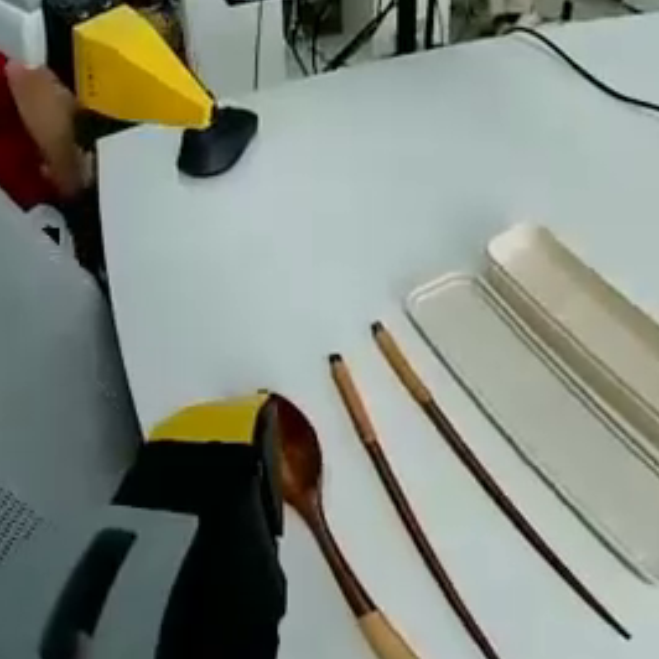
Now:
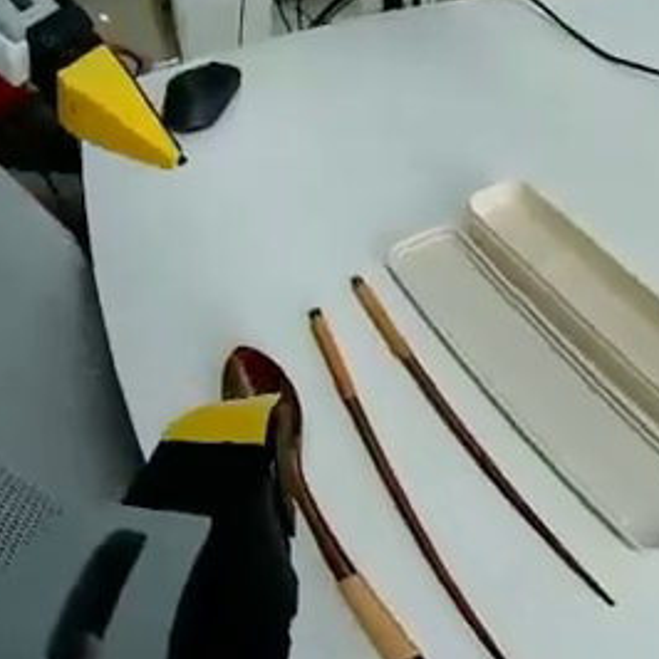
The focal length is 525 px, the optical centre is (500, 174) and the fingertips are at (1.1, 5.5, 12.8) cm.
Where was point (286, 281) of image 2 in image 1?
[305, 324]
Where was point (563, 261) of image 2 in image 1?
[581, 305]
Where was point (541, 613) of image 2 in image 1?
[557, 647]
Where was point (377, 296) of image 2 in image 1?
[397, 342]
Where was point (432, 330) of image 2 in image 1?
[452, 376]
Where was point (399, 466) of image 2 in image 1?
[419, 509]
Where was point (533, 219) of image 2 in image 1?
[552, 263]
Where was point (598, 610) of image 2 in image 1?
[614, 643]
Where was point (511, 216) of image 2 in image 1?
[529, 261]
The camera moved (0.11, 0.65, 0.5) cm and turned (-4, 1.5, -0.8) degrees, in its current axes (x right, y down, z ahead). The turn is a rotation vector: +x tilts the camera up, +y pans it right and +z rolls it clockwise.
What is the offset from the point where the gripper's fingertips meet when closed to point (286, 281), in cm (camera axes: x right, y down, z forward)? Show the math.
Match in image 1: (305, 324)
Lens distortion: too large to triangulate
Depth ≈ 30.3 cm
Right of the camera ≈ -13.4 cm
Down from the camera ≈ 6.6 cm
Offset = (right, down, depth) − fingertips = (-13.4, 6.6, 30.3) − (1.1, 5.5, 12.8) = (-14.5, 1.1, 17.5) cm
Between the fingers? no
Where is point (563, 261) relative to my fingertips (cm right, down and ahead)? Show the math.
Match in image 1: (581, 305)
Lens distortion: small
Corrected for the turn = (581, 305) rotated by (4, -1.5, 0.8) degrees = (564, 267)
Shift in y = 267 − 261 = 6 px, too small to triangulate
Depth ≈ 34.0 cm
Right of the camera = (x − centre x) × depth ÷ focal length = (563 − 500) × 34.0 ÷ 525 = 4.1 cm
Down from the camera = (y − centre y) × depth ÷ focal length = (261 − 174) × 34.0 ÷ 525 = 5.6 cm
Offset = (right, down, depth) − fingertips = (4.1, 5.6, 34.0) − (1.1, 5.5, 12.8) = (3.0, 0.1, 21.2) cm
Between the fingers? no
